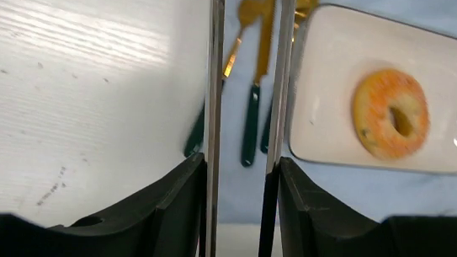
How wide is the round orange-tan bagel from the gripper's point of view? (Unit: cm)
Approximately 8.0 centimetres
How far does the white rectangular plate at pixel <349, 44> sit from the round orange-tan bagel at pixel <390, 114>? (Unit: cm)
Approximately 8.3 centimetres
